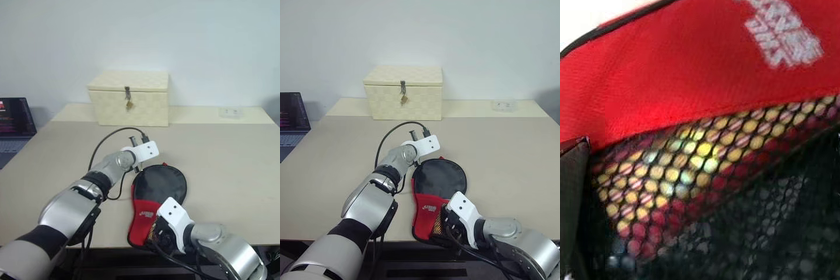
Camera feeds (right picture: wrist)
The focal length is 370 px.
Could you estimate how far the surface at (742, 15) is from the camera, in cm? About 11.9 cm
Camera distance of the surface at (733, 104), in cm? About 10.6 cm
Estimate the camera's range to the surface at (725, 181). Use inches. About 4.0 in
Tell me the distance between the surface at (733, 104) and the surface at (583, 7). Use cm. About 8.0 cm
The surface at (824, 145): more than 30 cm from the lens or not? No
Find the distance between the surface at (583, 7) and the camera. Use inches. About 5.6 in
